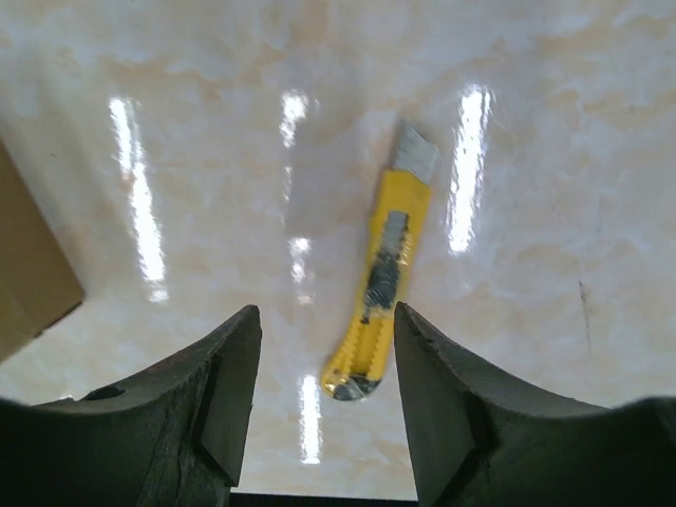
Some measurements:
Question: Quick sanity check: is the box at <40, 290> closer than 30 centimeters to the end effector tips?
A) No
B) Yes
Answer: B

